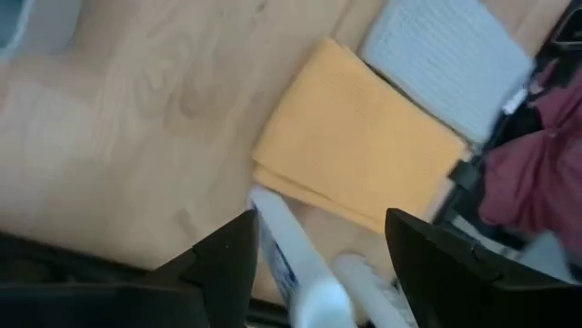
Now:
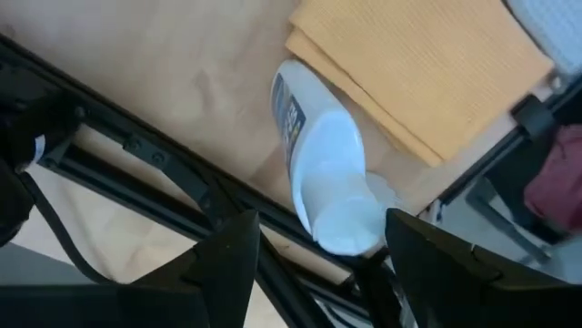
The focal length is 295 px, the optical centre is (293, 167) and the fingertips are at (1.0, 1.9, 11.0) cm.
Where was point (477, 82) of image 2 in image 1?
[416, 166]
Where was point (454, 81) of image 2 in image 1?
[398, 170]
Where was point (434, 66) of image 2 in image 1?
[383, 164]
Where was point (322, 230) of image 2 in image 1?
out of view
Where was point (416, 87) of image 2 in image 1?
[369, 182]
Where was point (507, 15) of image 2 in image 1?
[428, 118]
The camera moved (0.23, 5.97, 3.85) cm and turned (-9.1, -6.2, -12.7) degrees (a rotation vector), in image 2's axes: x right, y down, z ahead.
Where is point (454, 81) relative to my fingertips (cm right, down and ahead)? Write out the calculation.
In image 1: (398, 170)
Lens distortion: small
Corrected for the turn = (398, 170) rotated by (9.1, 6.2, 12.7) degrees = (438, 150)
Shift in y = 150 - 81 = 69 px
Pixels from centre = 150 - 167 = -17 px
Depth = (focal length * move down - pixels from centre * move ahead) / shift = (295 * 5.97 - (-17) * 3.85) / 69 = (1761.15 - (-65.45)) / 69 = 1826.6 / 69 = 26.5 cm
Right of the camera: about 14.6 cm
Down from the camera: about -7.8 cm
Offset = (right, down, depth) - fingertips = (14.6, -7.8, 26.5) - (1.0, 1.9, 11.0) = (13.6, -9.7, 15.5) cm
If I closed now, would that point be between the fingertips? no
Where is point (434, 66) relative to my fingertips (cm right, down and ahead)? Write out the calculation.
In image 1: (383, 164)
Lens distortion: small
Corrected for the turn = (383, 164) rotated by (9.1, 6.2, 12.7) degrees = (424, 141)
Shift in y = 141 - 66 = 75 px
Pixels from centre = 141 - 167 = -26 px
Depth = (focal length * move down - pixels from centre * move ahead) / shift = (295 * 5.97 - (-26) * 3.85) / 75 = (1761.15 - (-100.1)) / 75 = 1861.25 / 75 = 24.8 cm
Right of the camera = (x - centre x) * depth / focal length = (434 - 293) * 24.8 / 295 = 11.9 cm
Down from the camera = (y - centre y) * depth / focal length = (66 - 167) * 24.8 / 295 = -8.5 cm
Offset = (right, down, depth) - fingertips = (11.9, -8.5, 24.8) - (1.0, 1.9, 11.0) = (10.9, -10.4, 13.8) cm
If I closed now, would that point be between the fingertips? no
